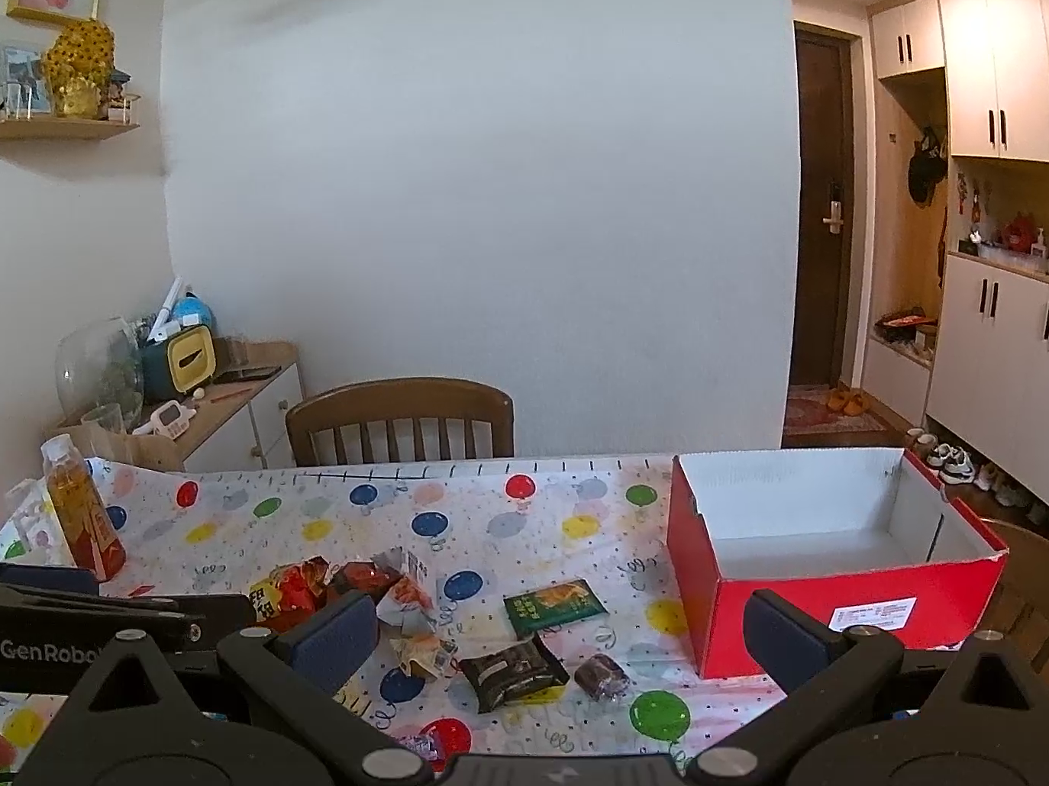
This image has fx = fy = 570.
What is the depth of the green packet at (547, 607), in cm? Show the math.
True span: about 8.1 cm
Endpoints: (510, 619), (593, 593)
Apparent span = sqrt((593 - 510)^2 + (619 - 593)^2) = 87 px
Depth = focal length * true span / apparent span = 570 * 8.1 / 87 = 53.1 cm
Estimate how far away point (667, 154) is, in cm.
118.4
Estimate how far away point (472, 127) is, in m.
1.139
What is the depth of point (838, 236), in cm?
271.7
